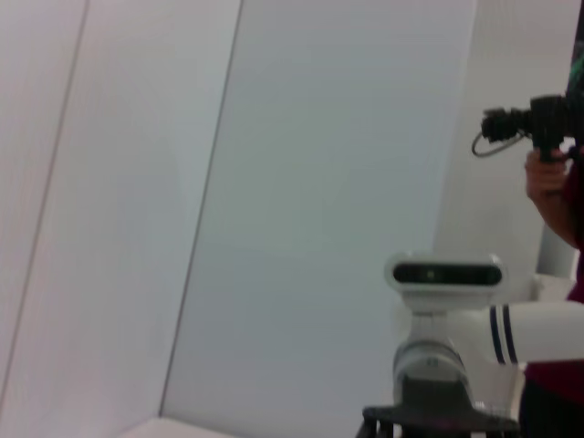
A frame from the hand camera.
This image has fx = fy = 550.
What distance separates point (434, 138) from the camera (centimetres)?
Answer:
Around 86.8 cm
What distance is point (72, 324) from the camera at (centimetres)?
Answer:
Around 63.7 cm
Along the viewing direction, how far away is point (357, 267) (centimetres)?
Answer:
Around 86.4 cm
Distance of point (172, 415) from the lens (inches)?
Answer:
Around 34.8 in
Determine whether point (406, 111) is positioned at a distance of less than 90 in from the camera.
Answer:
Yes
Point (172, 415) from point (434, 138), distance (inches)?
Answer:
Around 23.6 in
